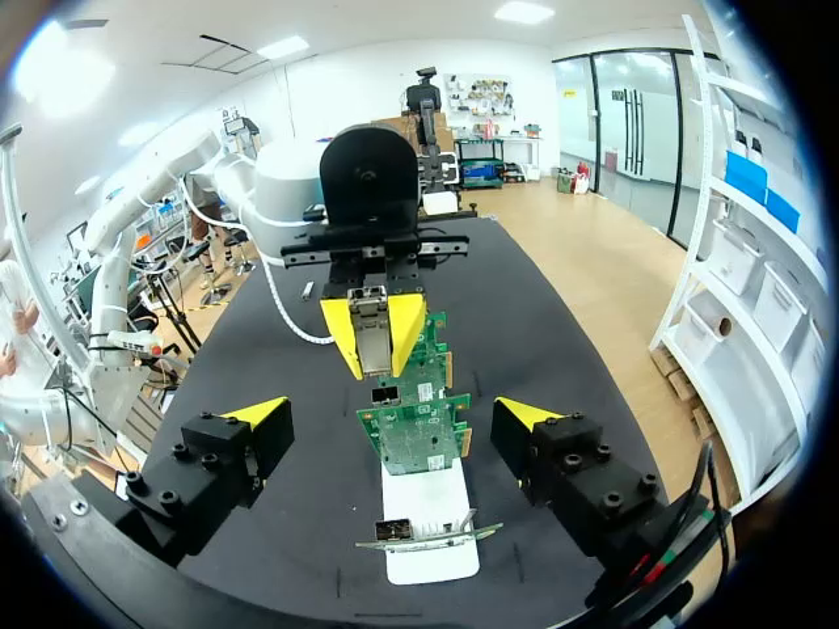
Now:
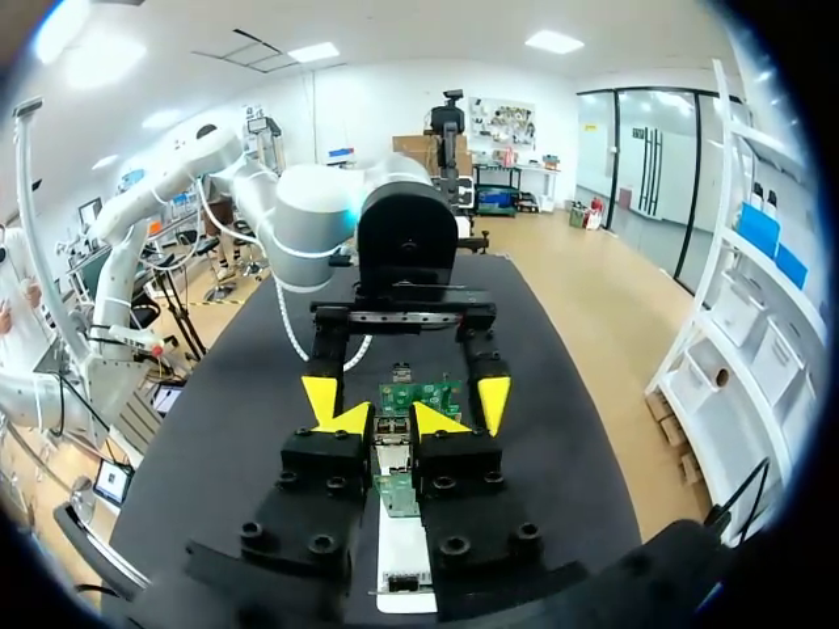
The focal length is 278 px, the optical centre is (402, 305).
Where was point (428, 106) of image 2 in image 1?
[403, 87]
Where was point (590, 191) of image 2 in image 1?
[575, 157]
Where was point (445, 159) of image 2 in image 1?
[424, 136]
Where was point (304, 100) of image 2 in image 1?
[279, 96]
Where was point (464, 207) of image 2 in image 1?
[449, 183]
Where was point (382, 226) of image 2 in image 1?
[341, 164]
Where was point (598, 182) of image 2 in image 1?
[582, 147]
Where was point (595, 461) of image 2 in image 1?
[605, 405]
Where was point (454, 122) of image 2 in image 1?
[430, 99]
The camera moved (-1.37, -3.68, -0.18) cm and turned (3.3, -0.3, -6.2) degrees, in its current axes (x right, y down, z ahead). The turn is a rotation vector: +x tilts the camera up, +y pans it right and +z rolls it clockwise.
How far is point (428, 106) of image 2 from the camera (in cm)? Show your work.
Same point in image 1: (403, 87)
Lens distortion: too large to triangulate
Estimated depth ≈ 313.8 cm
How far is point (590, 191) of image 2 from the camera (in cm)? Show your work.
Same point in image 1: (575, 157)
Lens distortion: too large to triangulate
Estimated depth ≈ 339.2 cm
